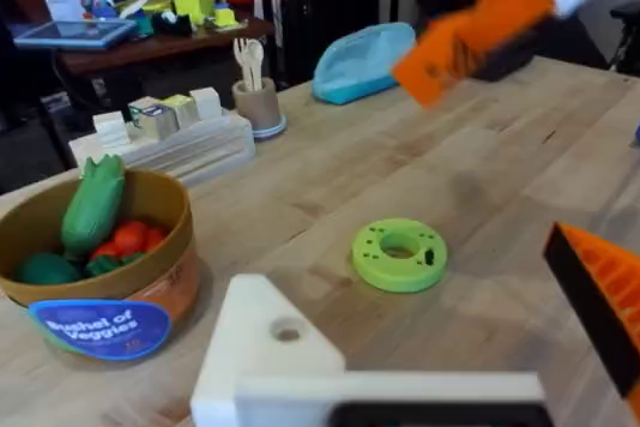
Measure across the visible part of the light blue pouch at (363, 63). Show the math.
True size ≈ 9.9 cm
Opposite edges: (353, 33), (374, 92)
Size in pixels = sqrt((374 - 353)^2 + (92 - 33)^2) = 63 px
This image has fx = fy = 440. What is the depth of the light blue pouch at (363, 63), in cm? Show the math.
Depth = focal length * true size / size in pixels = 440 * 9.9 / 63 = 69.1 cm
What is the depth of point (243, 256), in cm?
43.1
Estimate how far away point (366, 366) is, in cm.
33.1
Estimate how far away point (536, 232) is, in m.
0.455
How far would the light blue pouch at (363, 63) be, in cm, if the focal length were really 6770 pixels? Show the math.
Depth = focal length * true size / size in pixels = 6770 * 9.9 / 63 = 1063.9 cm
